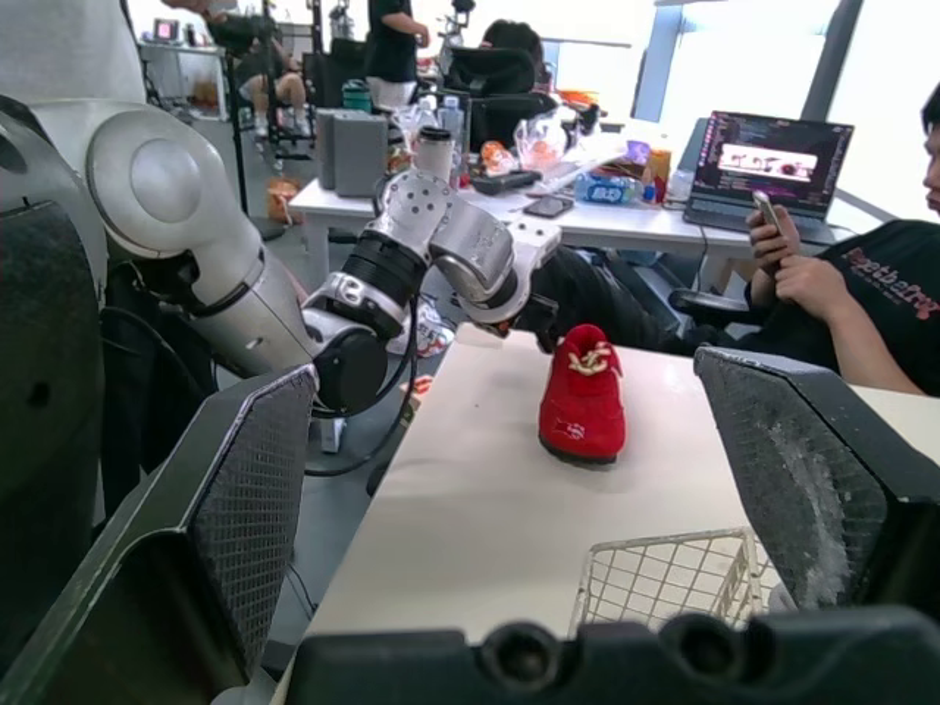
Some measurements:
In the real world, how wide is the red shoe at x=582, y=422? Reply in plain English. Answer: To grasp the red shoe at x=582, y=422, the gripper must open about 2.6 inches.
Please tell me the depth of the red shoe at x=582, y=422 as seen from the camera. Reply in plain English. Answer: From where the picture was taken, the red shoe at x=582, y=422 is about 19.2 inches away.
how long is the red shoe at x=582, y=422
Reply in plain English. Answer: The longest visible dimension of the red shoe at x=582, y=422 is 4.8 inches.
